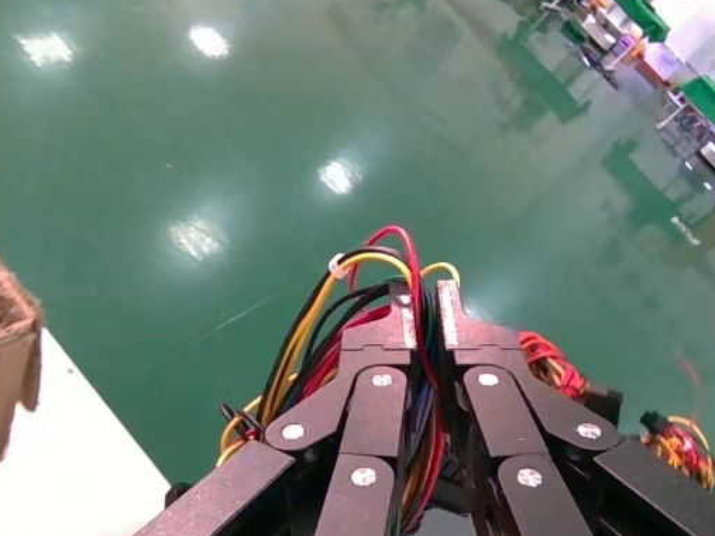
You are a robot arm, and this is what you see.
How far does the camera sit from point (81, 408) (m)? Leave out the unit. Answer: 0.526
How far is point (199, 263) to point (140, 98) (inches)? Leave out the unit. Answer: 22.9
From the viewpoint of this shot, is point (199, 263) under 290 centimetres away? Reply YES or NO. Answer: YES.
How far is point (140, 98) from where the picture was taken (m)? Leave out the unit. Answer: 1.820
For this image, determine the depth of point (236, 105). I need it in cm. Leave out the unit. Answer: 204.0
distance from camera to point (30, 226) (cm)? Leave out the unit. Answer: 139.8
